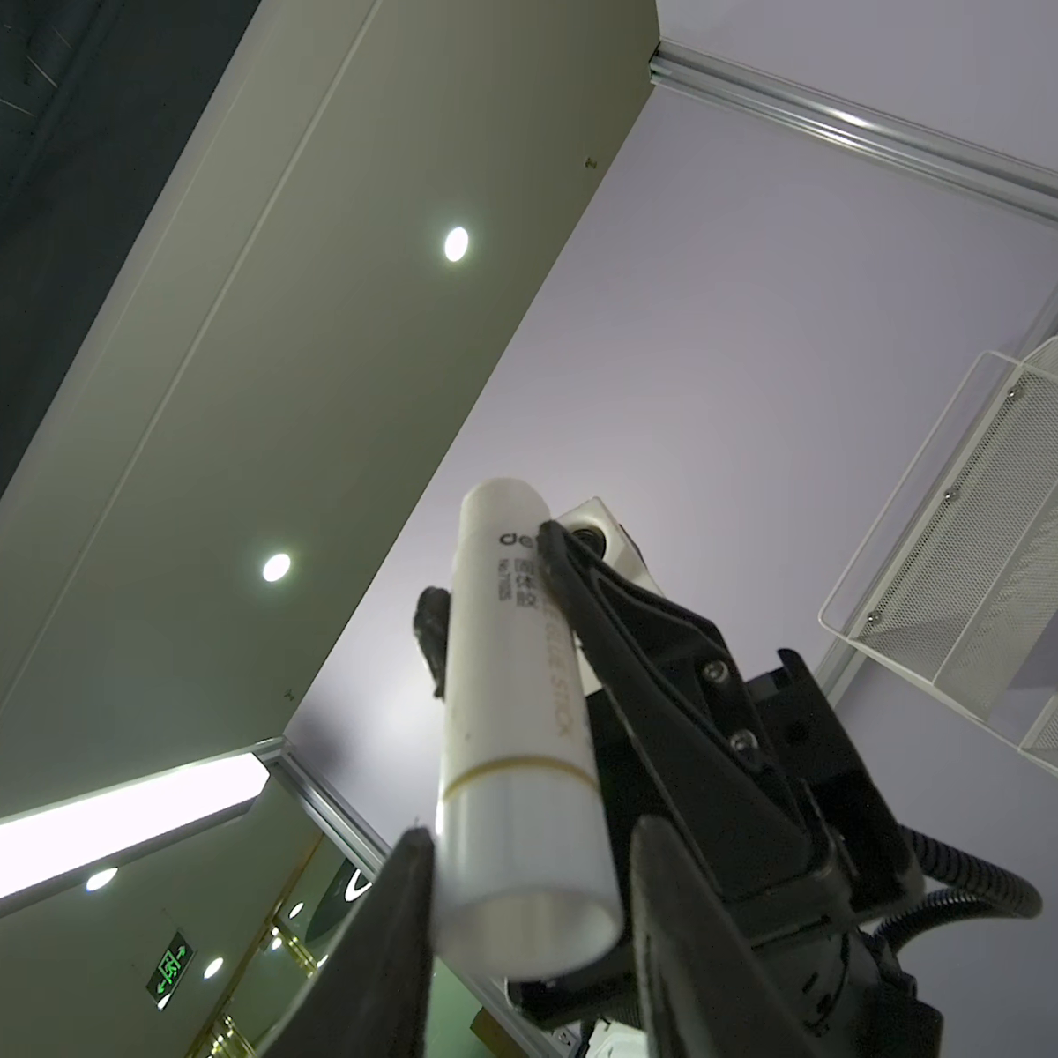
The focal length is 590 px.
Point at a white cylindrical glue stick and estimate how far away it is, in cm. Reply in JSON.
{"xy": [524, 879], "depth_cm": 6.8}
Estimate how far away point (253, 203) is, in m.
1.634
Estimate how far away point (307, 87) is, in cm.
159.5
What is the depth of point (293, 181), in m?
1.684
